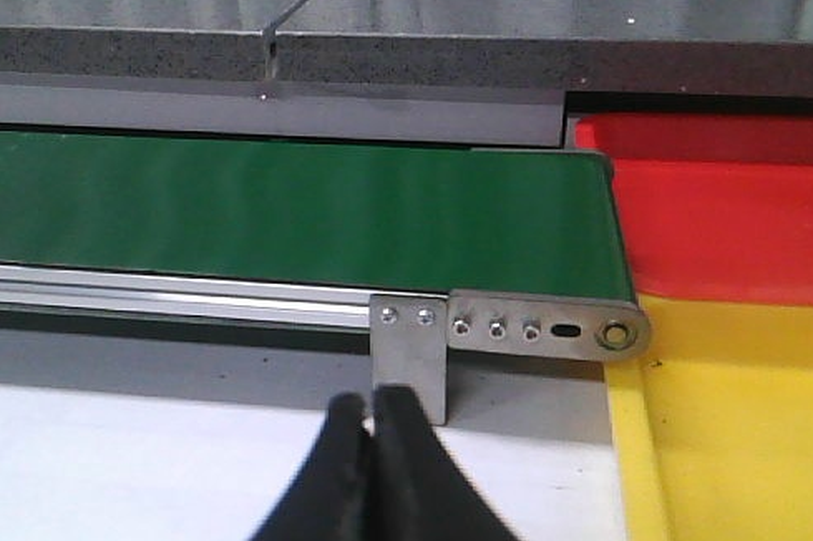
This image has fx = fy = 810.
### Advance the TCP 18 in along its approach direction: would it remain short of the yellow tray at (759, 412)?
no

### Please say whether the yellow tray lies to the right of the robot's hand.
yes

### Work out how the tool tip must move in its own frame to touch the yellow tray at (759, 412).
right by 6.7 in, then down by 5.3 in, then forward by 8.6 in

